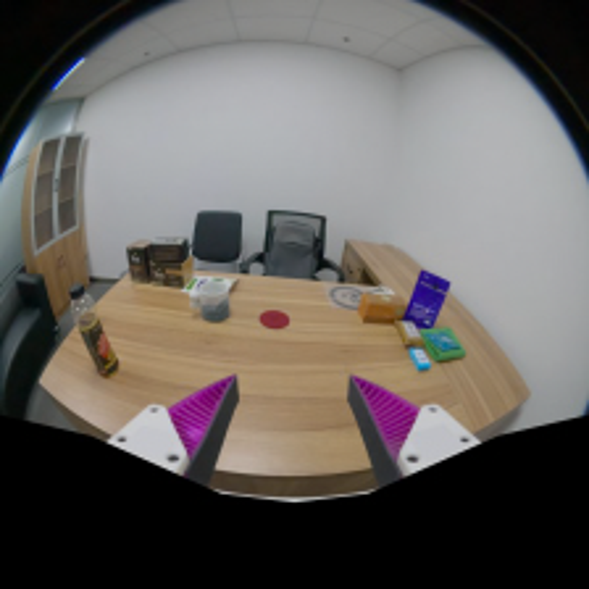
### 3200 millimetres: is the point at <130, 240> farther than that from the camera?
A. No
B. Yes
A. No

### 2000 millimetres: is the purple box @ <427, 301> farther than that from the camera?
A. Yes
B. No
B. No

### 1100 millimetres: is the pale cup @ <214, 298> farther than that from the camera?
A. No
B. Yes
A. No

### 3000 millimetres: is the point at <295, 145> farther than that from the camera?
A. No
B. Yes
A. No

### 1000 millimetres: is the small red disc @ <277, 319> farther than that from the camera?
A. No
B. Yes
A. No

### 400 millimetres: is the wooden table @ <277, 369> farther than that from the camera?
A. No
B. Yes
B. Yes

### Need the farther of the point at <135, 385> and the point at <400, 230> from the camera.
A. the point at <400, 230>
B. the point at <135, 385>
A. the point at <400, 230>

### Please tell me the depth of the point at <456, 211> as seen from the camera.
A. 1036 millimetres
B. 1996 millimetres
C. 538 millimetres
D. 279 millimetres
A. 1036 millimetres

